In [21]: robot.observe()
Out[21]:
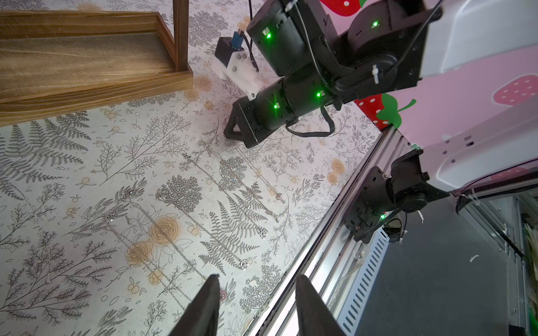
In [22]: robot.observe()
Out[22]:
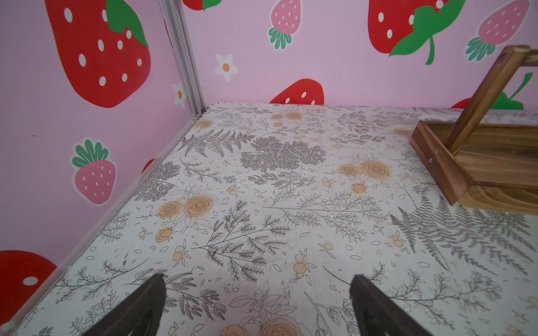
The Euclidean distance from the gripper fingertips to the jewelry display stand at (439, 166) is 29.7 cm.
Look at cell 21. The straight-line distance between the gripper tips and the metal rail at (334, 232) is 32.2 cm.
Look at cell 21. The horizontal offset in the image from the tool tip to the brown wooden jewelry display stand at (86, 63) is 29.9 cm left.
